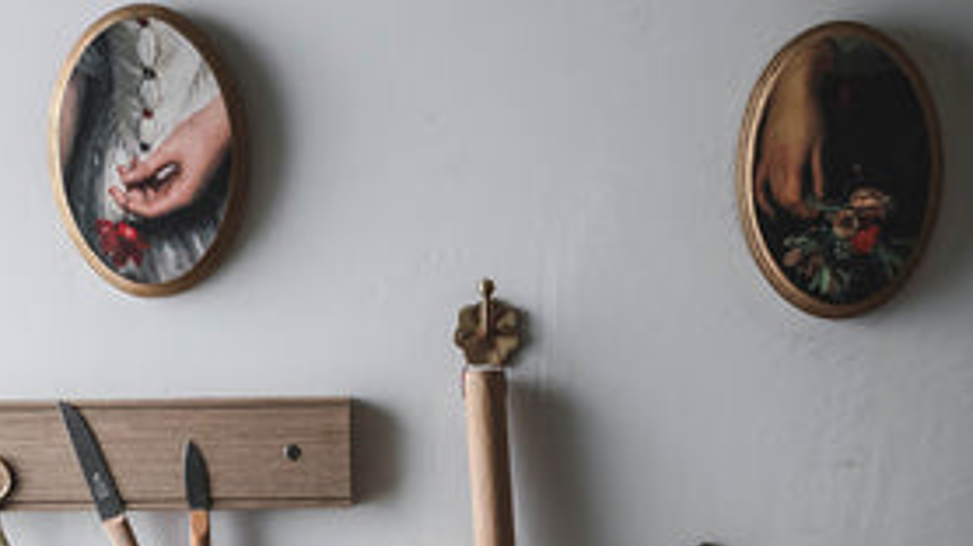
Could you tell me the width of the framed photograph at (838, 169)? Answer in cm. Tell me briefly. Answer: To fit around the framed photograph at (838, 169), the fingers should spread 12.2 centimeters.
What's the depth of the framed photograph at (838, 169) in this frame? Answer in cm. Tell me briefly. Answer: The distance between the lens and the framed photograph at (838, 169) is 170.0 centimeters.
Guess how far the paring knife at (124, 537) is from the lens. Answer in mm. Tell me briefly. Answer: From the viewpoint of this photo, the paring knife at (124, 537) is 1733 millimeters away.
